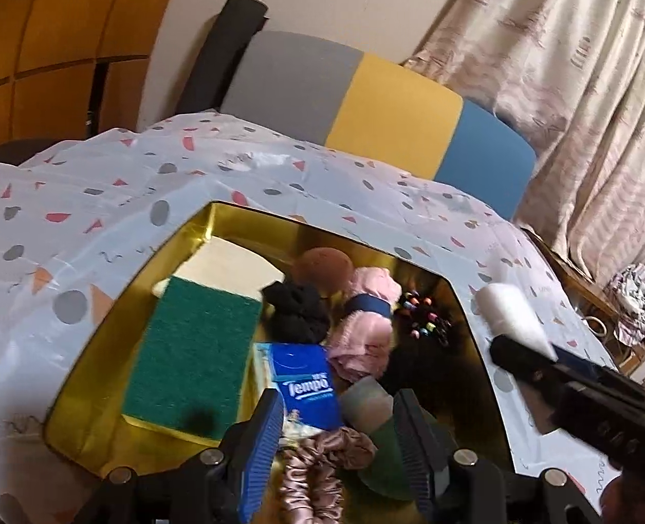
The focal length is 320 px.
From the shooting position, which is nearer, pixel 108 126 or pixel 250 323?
pixel 250 323

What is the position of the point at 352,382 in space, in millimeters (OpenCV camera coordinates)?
(23, 93, 231)

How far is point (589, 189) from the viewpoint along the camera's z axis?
0.981 meters

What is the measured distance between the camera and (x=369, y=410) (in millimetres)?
186

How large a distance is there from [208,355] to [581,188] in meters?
1.507

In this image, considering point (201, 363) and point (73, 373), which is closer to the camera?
point (73, 373)

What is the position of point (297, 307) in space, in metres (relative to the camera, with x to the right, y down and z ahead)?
(-0.020, 0.035, 0.242)

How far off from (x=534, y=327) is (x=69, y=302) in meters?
0.338

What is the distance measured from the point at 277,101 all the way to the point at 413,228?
634 millimetres

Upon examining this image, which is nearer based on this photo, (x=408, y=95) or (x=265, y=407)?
(x=265, y=407)

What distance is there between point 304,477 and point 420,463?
4.35 inches

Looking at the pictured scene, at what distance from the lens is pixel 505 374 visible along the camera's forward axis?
0.326 m

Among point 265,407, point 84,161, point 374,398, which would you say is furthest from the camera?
point 84,161

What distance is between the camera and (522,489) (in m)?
0.053

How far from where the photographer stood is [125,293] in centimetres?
17.3

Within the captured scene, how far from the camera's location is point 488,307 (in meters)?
0.163

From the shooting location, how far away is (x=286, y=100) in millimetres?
935

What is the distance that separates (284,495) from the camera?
0.457 ft

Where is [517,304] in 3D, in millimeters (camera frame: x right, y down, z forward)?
(123, 23, 171)

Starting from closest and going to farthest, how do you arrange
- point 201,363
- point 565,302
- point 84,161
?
point 201,363 → point 84,161 → point 565,302

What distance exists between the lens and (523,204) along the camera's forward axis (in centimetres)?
123.0

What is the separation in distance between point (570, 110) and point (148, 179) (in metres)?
1.386

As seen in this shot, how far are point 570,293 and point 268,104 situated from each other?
137.3 cm
